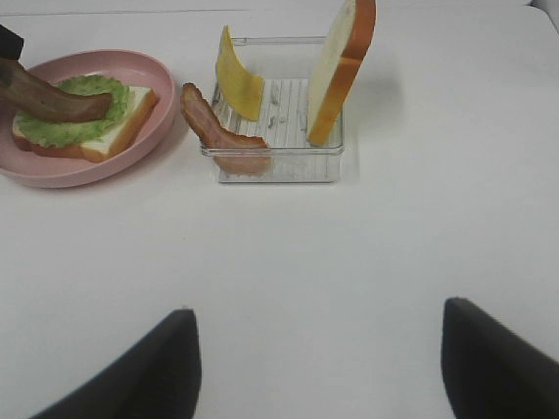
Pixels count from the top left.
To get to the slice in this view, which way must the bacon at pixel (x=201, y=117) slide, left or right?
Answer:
Right
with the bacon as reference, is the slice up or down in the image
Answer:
Up
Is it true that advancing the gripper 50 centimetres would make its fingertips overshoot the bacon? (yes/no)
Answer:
Yes
